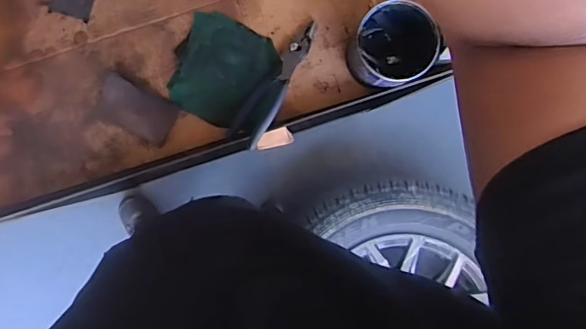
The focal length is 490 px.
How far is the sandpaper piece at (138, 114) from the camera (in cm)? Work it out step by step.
Opposite edges: (100, 90), (172, 128)
Actual size ≈ 11.8 cm
Size in pixels = sqrt((172 - 100)^2 + (128 - 90)^2) = 81 px
Depth = focal length * actual size / size in pixels = 490 * 11.8 / 81 = 71.4 cm
